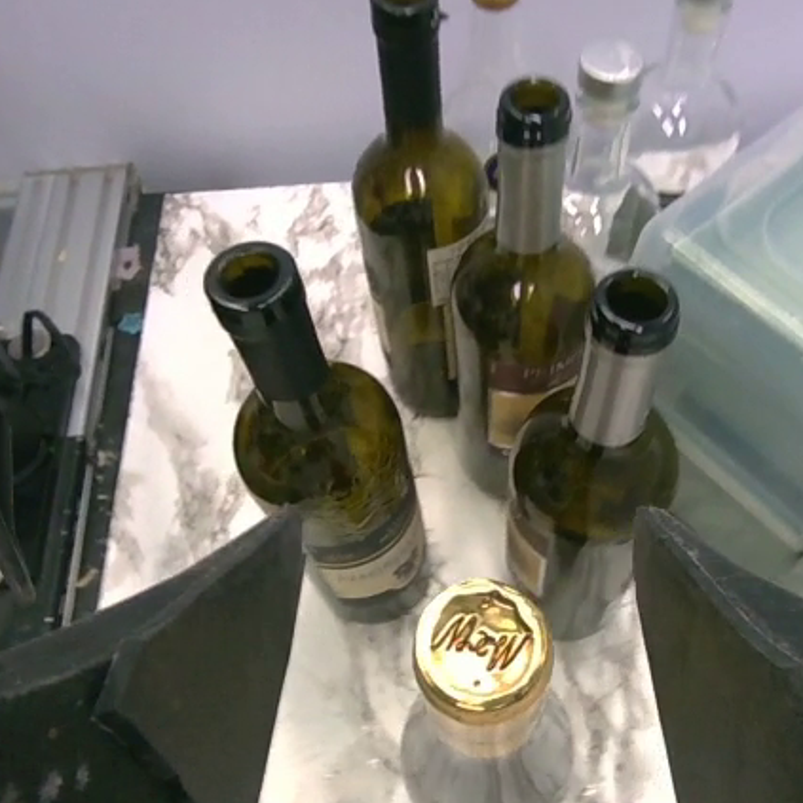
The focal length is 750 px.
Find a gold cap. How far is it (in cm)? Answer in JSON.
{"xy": [485, 653], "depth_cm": 14.9}
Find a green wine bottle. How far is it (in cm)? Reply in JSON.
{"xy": [595, 454], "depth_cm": 28.6}
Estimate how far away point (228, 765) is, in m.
0.11
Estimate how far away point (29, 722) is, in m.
0.06
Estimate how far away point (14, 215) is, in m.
0.64
